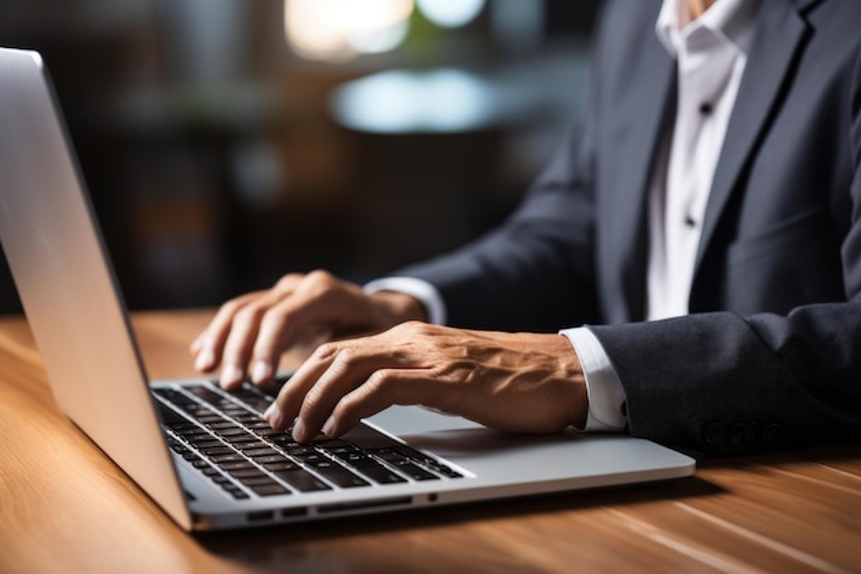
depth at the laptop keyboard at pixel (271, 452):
111.8 centimeters
